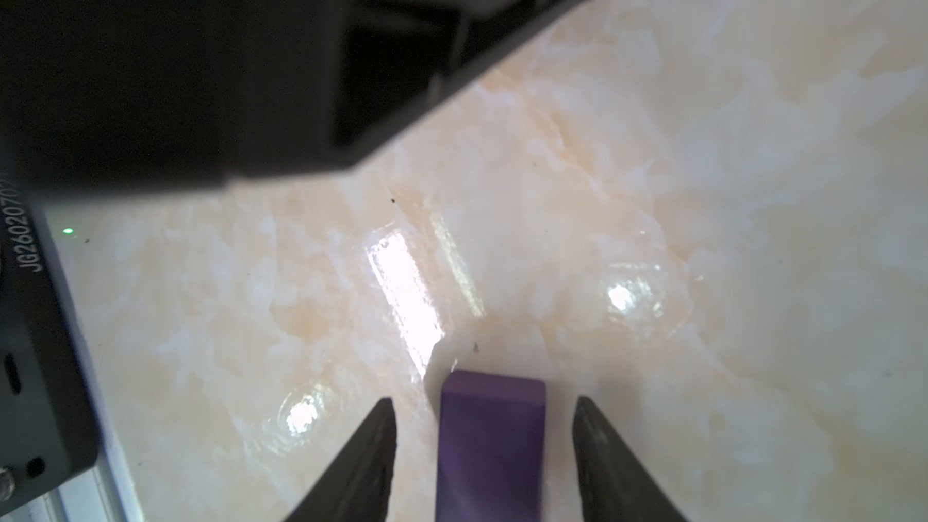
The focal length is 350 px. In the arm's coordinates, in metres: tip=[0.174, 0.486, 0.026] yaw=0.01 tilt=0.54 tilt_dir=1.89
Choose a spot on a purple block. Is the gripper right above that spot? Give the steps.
Purple block: at (489, 460)
Spot straight below the gripper: (485, 419)
Error right in the image ≈ 0.002 m
Error up in the image ≈ -0.009 m
Image right, in the arm's axes = (cos(yaw), sin(yaw)) = (cos(0.01), sin(0.01)) = (1.000, 0.010)
Image up, in the arm's axes = (-sin(yaw), cos(yaw)) = (-0.010, 1.000)
Move = error right × image right + error up × image up = 0.002 × (1.000, 0.010) + (-0.009) × (-0.010, 1.000) = (0.002, -0.009) m
New position = tip + move = (0.174, 0.486) + (0.002, -0.009) = (0.176, 0.477) m
Distance to move = √(0.002² + (-0.009)²) = 0.009 m
Lined up (within 0.02 m)? 0.009 < 0.02, so yes
